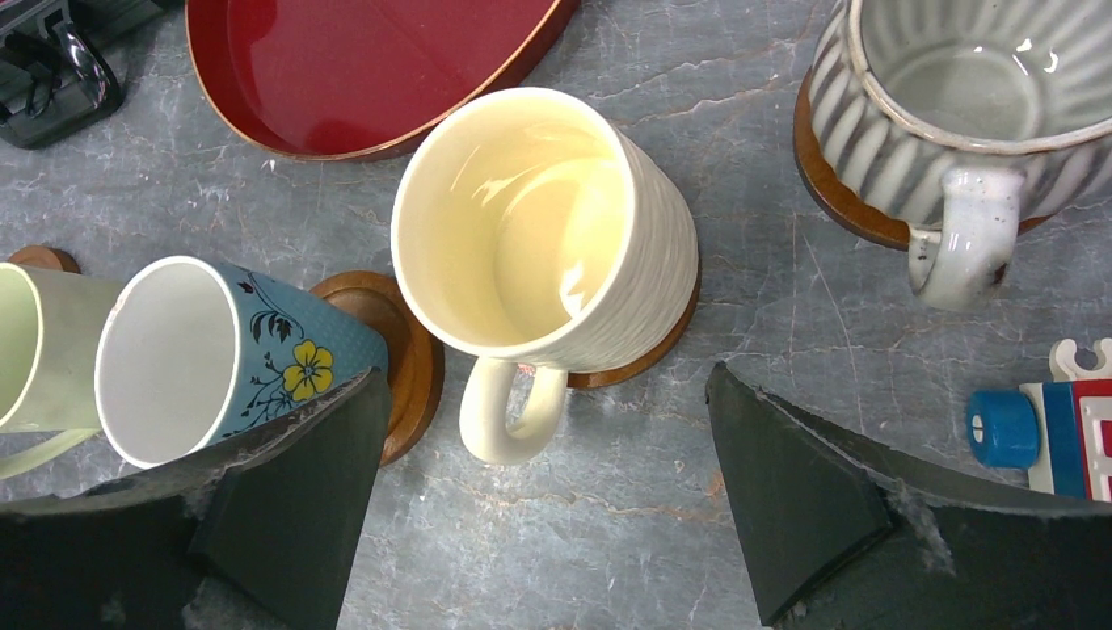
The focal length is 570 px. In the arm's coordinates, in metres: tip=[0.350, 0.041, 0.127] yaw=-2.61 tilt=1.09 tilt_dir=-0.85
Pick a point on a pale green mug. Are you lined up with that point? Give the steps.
Pale green mug: pixel (55, 302)
Going straight down, the gripper lands at: (639, 395)
Error right in the picture ~ -0.273 m
Error up in the picture ~ 0.045 m
Picture right, in the arm's axes = (cos(yaw), sin(yaw)) = (cos(-2.61), sin(-2.61)) = (-0.862, -0.507)
Picture up, in the arm's axes = (-sin(yaw), cos(yaw)) = (0.507, -0.862)
Move = error right * picture right + error up * picture up = -0.273 * (-0.862, -0.507) + 0.045 * (0.507, -0.862) = (0.258, 0.100) m
Goal = tip + move = (0.350, 0.041) + (0.258, 0.100) = (0.608, 0.141) m
Distance to move = sqrt(0.258**2 + 0.100**2) = 0.277 m
Lined up (within 0.02 m)? 0.277 >= 0.02, so no
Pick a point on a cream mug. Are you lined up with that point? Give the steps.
Cream mug: pixel (546, 248)
Going straight down, the gripper lands at: (639, 395)
Error right in the picture ~ -0.039 m
Error up in the picture ~ 0.068 m
Picture right, in the arm's axes = (cos(yaw), sin(yaw)) = (cos(-2.61), sin(-2.61)) = (-0.862, -0.507)
Picture up, in the arm's axes = (-sin(yaw), cos(yaw)) = (0.507, -0.862)
Move = error right * picture right + error up * picture up = -0.039 * (-0.862, -0.507) + 0.068 * (0.507, -0.862) = (0.068, -0.039) m
Goal = tip + move = (0.350, 0.041) + (0.068, -0.039) = (0.418, 0.002) m
Distance to move = sqrt(0.068**2 + (-0.039)**2) = 0.078 m
Lined up (within 0.02 m)? 0.078 >= 0.02, so no
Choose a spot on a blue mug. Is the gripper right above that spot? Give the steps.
Blue mug: pixel (260, 328)
Going straight down, the gripper lands at: (639, 395)
Error right in the picture ~ -0.120 m
Error up in the picture ~ 0.022 m
Picture right, in the arm's axes = (cos(yaw), sin(yaw)) = (cos(-2.61), sin(-2.61)) = (-0.862, -0.507)
Picture up, in the arm's axes = (-sin(yaw), cos(yaw)) = (0.507, -0.862)
Move = error right * picture right + error up * picture up = -0.120 * (-0.862, -0.507) + 0.022 * (0.507, -0.862) = (0.115, 0.042) m
Goal = tip + move = (0.350, 0.041) + (0.115, 0.042) = (0.465, 0.083) m
Distance to move = sqrt(0.115**2 + 0.042**2) = 0.122 m
Lined up (within 0.02 m)? 0.122 >= 0.02, so no
